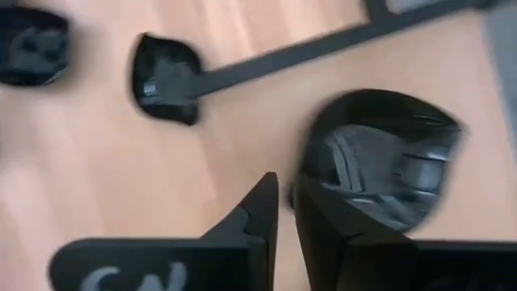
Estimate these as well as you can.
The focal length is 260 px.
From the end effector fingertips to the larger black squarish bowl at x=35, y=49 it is 32.2 centimeters.
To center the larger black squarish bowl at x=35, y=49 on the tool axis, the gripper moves 24.7 centimeters left and 5.4 centimeters up.
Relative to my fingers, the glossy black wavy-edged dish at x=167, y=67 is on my left.
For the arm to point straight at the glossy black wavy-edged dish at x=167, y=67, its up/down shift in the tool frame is 3.5 centimeters up.
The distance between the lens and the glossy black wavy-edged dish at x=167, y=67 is 28.4 centimeters.
